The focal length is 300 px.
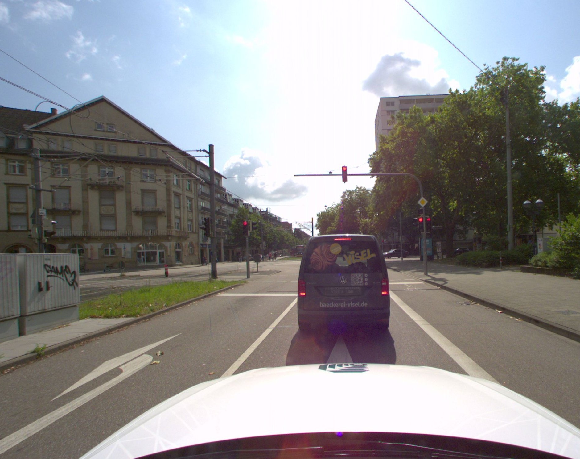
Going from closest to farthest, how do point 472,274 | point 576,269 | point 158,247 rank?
point 576,269 < point 472,274 < point 158,247

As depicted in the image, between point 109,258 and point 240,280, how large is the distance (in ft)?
125

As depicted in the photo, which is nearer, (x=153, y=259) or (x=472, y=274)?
(x=472, y=274)

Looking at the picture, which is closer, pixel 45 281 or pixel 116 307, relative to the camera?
pixel 45 281

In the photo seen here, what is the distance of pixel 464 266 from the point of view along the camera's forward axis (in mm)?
17742

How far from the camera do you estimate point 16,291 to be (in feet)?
19.4

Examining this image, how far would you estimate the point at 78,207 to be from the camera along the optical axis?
4655 centimetres

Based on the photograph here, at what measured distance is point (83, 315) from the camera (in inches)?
289

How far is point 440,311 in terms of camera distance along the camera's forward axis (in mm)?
6709

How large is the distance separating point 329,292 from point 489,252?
55.2 feet

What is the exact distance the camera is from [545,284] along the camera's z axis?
865 cm

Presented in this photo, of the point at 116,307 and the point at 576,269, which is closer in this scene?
the point at 116,307

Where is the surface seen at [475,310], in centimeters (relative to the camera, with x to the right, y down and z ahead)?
(450, 193, 648)

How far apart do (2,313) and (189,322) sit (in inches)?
111

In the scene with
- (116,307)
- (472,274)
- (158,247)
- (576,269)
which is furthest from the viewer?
(158,247)

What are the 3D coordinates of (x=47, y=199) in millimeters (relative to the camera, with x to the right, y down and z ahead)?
(-31350, -3644, 46043)

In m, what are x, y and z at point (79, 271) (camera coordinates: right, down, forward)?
(-4.41, 0.91, 7.22)

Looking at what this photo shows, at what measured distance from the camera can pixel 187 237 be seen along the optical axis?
5282 cm

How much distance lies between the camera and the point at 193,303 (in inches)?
361

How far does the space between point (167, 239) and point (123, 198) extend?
315 inches

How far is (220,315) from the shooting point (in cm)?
734

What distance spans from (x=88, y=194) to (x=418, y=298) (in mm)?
50044

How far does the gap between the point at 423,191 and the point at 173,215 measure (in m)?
37.5
